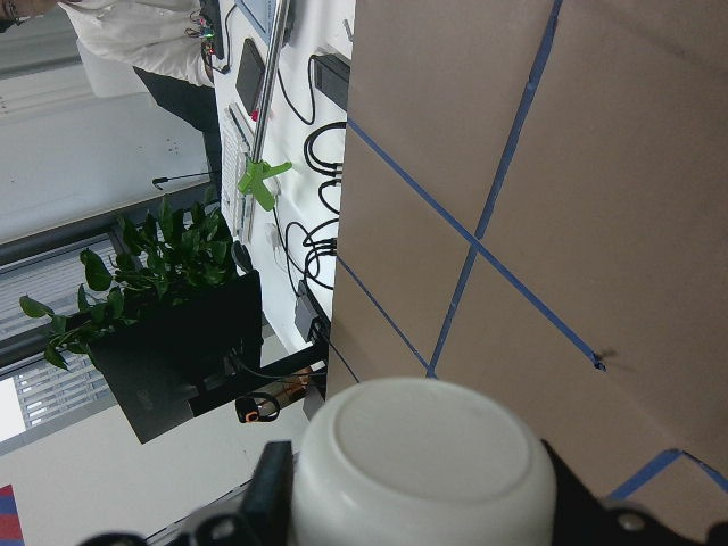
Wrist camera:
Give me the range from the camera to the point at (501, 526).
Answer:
100 mm.
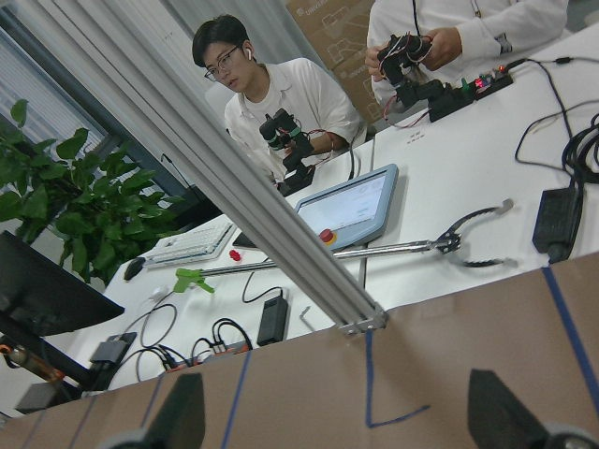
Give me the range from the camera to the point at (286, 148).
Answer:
1255 mm.
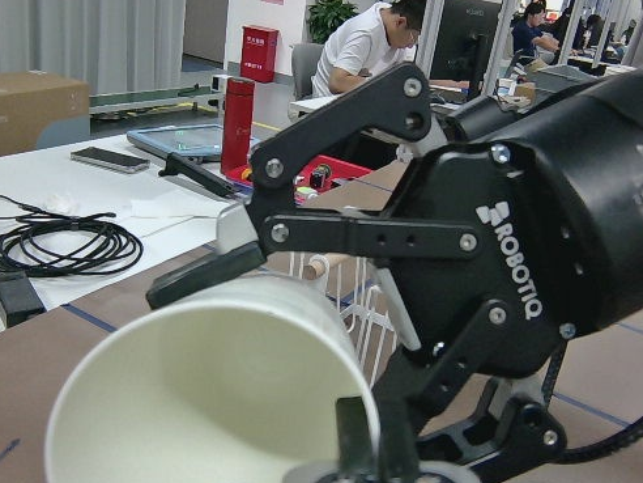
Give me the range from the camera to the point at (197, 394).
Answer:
210 mm.
